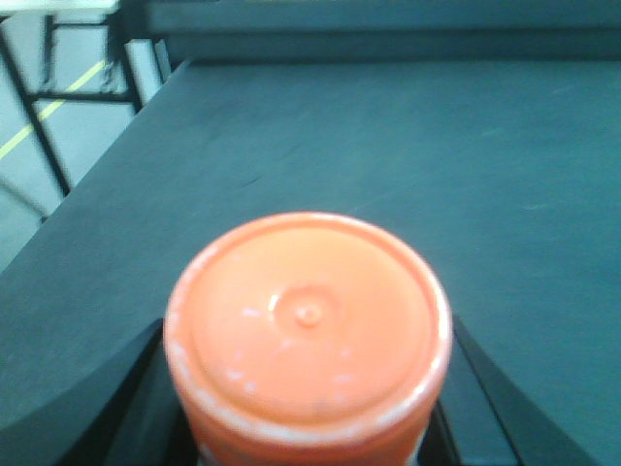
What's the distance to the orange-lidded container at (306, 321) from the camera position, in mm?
Depth: 85 mm.
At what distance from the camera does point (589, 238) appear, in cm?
37.1 cm, roughly.
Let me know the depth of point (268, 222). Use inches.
Close to 4.0 in.
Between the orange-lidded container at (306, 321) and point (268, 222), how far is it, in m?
That's roughly 0.026 m.
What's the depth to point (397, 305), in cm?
About 8.7 cm from the camera.
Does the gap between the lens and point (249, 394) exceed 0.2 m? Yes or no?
no
